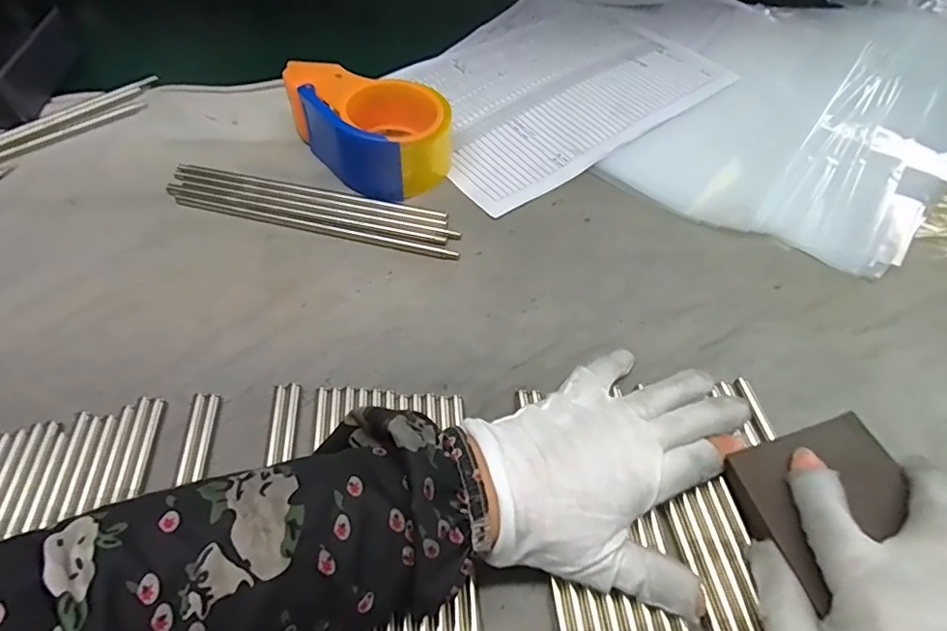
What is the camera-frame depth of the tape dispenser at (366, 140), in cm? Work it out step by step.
Opposite edges: (294, 121), (452, 121)
Actual size across the view ≈ 12.8 cm
Size in the image = 452 - 294 = 158 px
Focal length ≈ 540 px
Depth = focal length × actual size / size in the image = 540 × 12.8 / 158 = 43.7 cm
